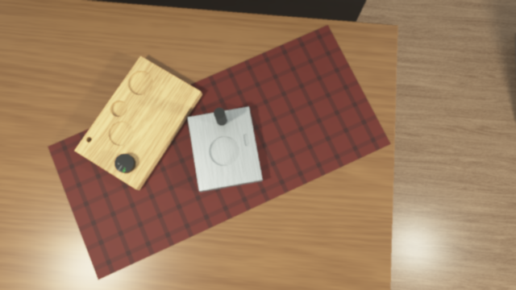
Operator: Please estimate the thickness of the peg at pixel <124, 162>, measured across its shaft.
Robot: Around 1.3 inches.
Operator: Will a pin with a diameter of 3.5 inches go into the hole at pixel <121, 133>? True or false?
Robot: False.
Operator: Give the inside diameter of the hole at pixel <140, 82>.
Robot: Around 1.8 inches.
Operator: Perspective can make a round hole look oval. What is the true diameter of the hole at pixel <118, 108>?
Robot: Around 1.2 inches.
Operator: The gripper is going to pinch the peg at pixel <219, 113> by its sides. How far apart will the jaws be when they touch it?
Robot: Around 0.8 inches.
